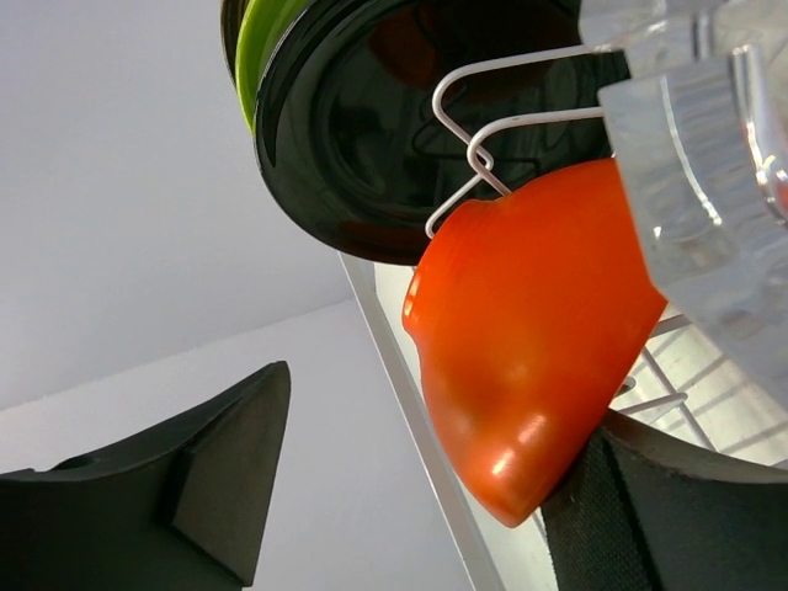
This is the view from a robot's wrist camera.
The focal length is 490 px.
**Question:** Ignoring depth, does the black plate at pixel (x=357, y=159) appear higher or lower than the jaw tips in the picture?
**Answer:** Higher

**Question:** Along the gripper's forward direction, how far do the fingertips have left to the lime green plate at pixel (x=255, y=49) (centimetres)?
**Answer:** 9.7 centimetres

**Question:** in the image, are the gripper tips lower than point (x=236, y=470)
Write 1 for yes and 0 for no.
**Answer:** 0

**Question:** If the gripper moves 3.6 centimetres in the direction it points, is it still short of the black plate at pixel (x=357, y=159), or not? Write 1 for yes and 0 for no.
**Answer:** 1

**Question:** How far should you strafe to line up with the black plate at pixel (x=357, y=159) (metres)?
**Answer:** Left: 0.017 metres

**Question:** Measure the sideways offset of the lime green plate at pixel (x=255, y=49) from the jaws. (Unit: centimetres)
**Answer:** Left: 5.2 centimetres

